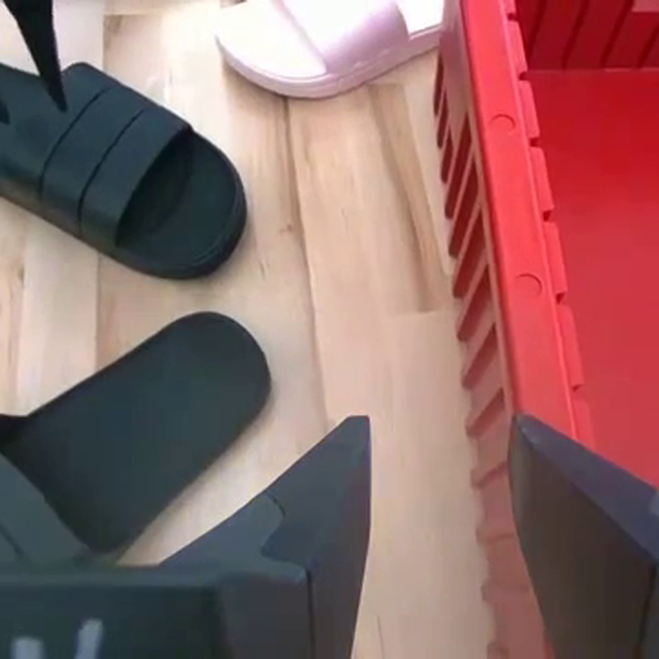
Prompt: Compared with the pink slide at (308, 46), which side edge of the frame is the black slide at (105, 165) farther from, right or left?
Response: Right.

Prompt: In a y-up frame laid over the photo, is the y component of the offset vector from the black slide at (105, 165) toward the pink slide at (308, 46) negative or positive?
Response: Positive.

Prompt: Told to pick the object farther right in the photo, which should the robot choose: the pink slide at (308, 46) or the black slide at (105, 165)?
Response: The pink slide.

